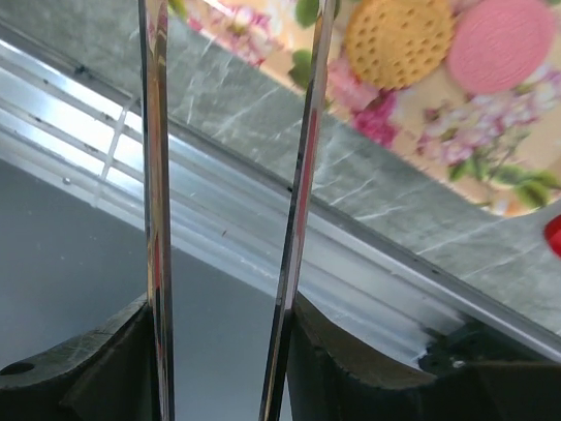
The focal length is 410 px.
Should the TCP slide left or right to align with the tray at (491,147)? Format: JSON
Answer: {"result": "right"}
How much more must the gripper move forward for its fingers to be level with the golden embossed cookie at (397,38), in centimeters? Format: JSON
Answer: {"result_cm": 11.6}
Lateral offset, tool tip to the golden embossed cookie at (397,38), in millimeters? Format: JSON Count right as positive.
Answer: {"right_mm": 80}
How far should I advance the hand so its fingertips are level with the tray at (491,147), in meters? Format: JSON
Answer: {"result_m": 0.108}
